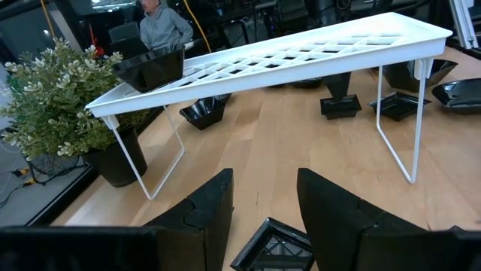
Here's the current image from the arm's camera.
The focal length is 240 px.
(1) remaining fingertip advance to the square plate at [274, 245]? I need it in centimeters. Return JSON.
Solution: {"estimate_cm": 8.7}
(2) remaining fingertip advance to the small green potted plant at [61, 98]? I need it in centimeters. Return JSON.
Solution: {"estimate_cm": 18.6}
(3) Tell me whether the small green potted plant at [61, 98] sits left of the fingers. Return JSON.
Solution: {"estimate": true}
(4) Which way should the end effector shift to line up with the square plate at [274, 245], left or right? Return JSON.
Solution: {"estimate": "right"}
